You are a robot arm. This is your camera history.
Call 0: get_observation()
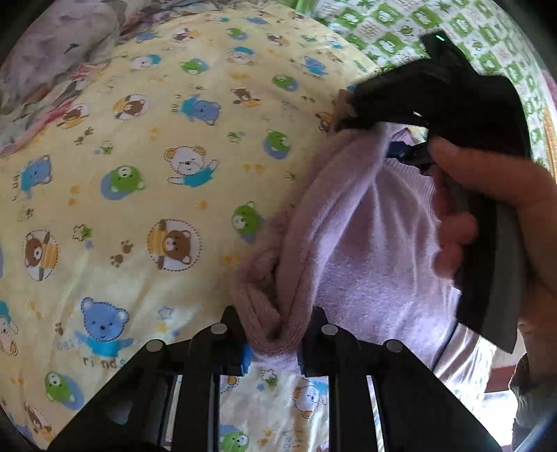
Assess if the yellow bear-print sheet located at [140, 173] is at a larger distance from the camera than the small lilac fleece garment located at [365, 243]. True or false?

False.

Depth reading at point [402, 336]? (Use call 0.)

5.9 in.

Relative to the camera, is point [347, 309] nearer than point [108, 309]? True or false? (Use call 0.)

False.

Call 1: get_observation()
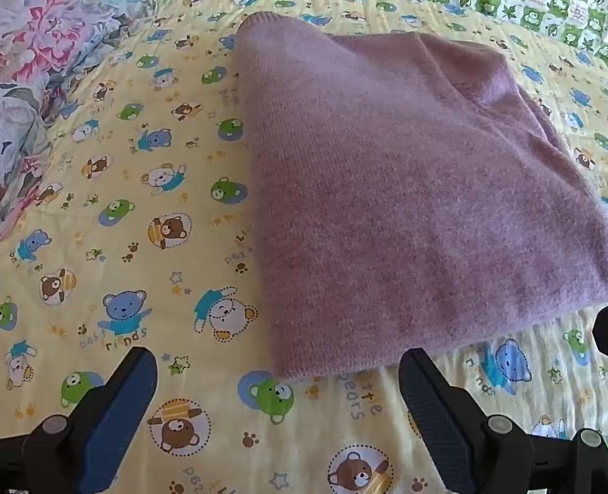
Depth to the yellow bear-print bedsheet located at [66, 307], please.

7.5 in.

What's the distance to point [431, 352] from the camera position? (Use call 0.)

6.5 in.

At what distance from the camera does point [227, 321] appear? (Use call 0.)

3.5 in.

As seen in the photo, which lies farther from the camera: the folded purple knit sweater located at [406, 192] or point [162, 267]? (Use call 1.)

Point [162, 267].

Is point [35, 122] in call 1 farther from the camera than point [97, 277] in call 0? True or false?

True.

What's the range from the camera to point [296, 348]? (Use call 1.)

6.1 in.

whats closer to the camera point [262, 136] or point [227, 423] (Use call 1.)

Point [227, 423].

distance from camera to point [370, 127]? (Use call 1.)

7.4 in.

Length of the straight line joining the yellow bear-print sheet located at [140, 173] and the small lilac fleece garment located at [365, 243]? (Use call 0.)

6.4 in.

